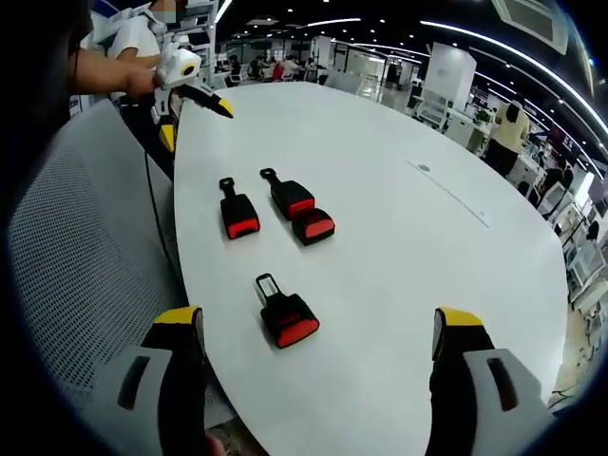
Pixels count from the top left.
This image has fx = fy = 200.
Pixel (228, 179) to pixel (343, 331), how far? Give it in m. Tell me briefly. Between pixel (228, 179) and pixel (343, 331), the distance is 0.349 meters.
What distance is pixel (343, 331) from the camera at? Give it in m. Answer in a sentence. The distance between the camera and pixel (343, 331) comes out to 0.218 meters.
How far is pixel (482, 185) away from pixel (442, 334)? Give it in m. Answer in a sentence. The real-world distance between pixel (482, 185) and pixel (442, 334) is approximately 0.872 meters.
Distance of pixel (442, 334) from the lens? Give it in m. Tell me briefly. From the lens, pixel (442, 334) is about 0.071 meters away.
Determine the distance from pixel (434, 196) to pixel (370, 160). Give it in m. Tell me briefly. The distance separating pixel (434, 196) and pixel (370, 160) is roughly 0.207 meters.
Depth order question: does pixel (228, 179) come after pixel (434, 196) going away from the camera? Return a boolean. False
